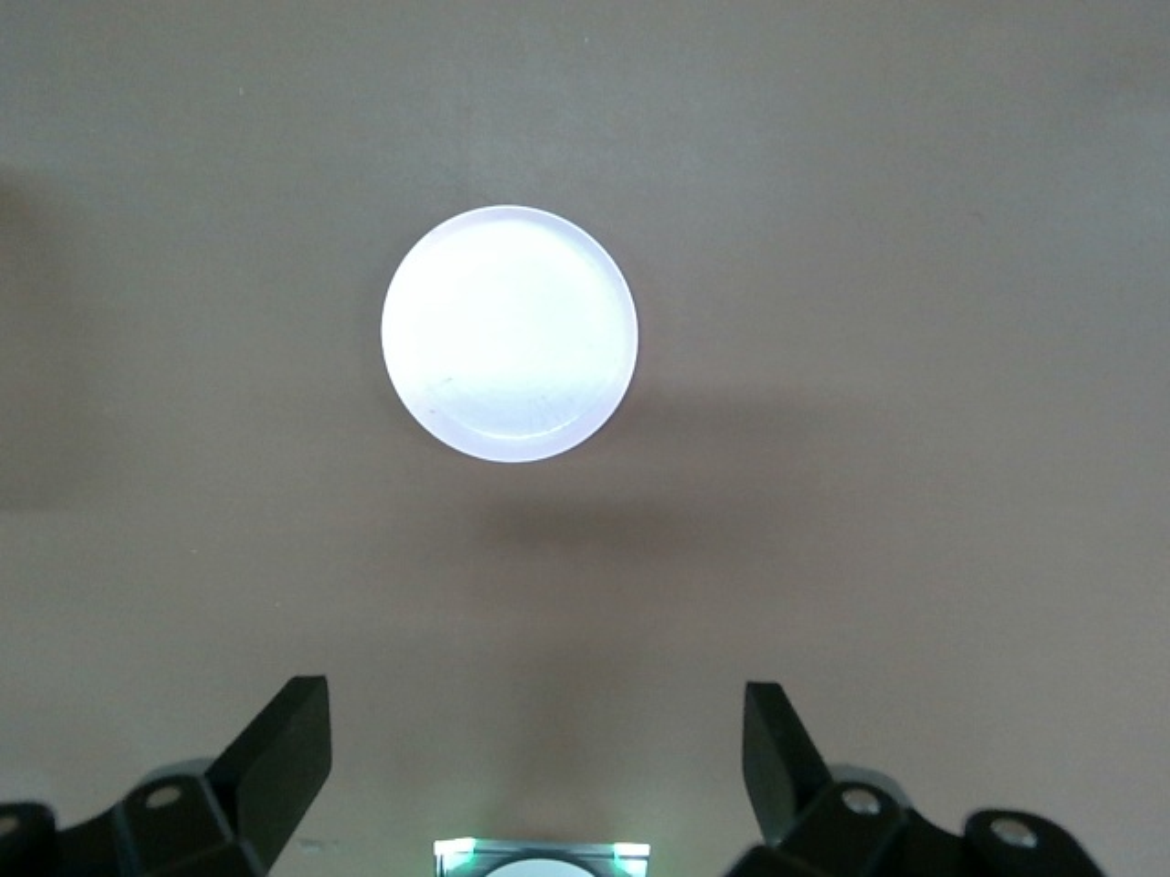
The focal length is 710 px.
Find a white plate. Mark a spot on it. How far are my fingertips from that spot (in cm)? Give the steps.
Where the fingertips would meet: at (543, 698), depth ≈ 16.4 cm
White plate: at (509, 320), depth ≈ 52.0 cm
Ahead = object depth - fingertip depth = 52.0 - 16.4 = 35.6 cm
Right of the fingertips ≈ -4.8 cm
Down from the fingertips ≈ -14.8 cm
Total distance = √(ahead² + right² + down²) = √(35.6² + (-4.8)² + (-14.8)²) = 38.9 cm
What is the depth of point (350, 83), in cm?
48.6
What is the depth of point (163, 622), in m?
0.59
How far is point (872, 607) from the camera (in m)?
0.58
